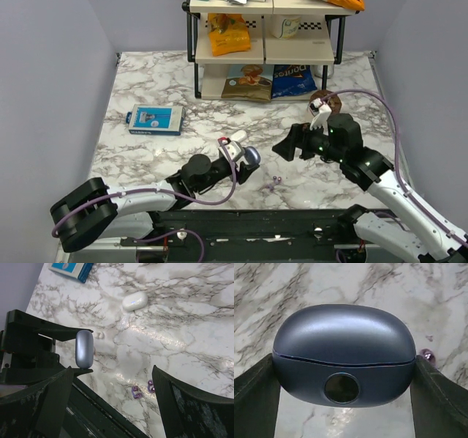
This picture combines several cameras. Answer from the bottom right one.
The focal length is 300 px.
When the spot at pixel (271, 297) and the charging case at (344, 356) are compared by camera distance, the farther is the spot at pixel (271, 297).
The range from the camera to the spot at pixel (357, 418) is 27.0 centimetres.
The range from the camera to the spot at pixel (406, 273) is 35.5 centimetres.
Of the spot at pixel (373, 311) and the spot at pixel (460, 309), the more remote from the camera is the spot at pixel (460, 309).
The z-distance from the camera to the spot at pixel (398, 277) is 35.1 centimetres.
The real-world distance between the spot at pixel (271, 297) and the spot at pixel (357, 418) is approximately 16.3 centimetres.
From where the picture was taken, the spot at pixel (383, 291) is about 33.9 centimetres away.
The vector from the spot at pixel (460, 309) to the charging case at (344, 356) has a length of 25.0 centimetres.
